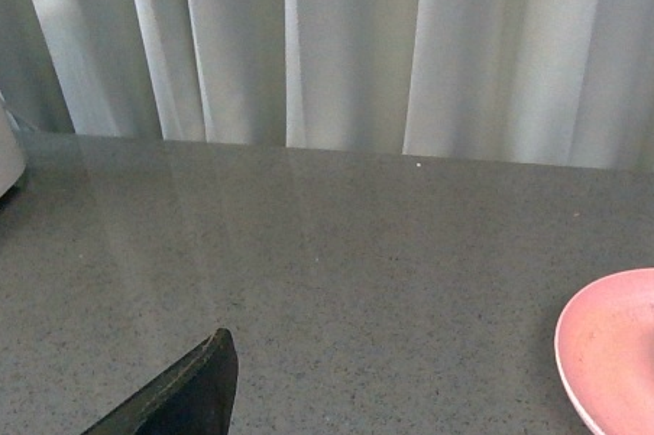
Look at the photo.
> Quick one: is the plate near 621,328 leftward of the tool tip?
no
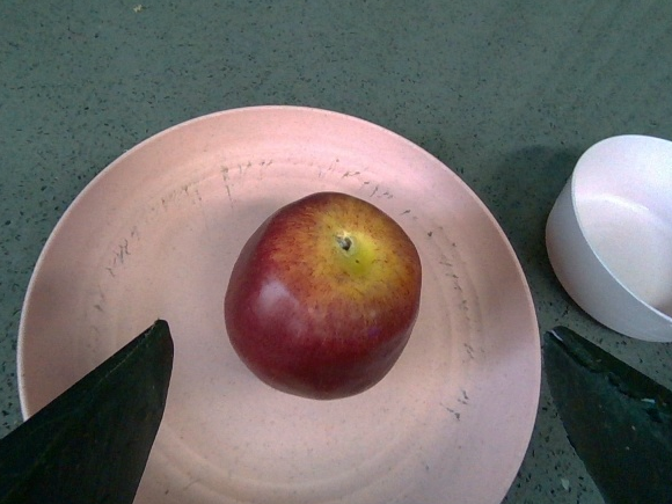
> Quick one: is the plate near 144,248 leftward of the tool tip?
yes
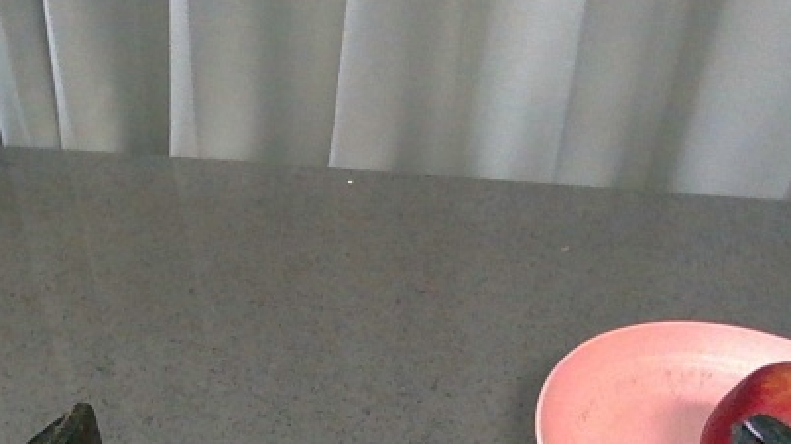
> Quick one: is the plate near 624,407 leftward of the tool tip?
no
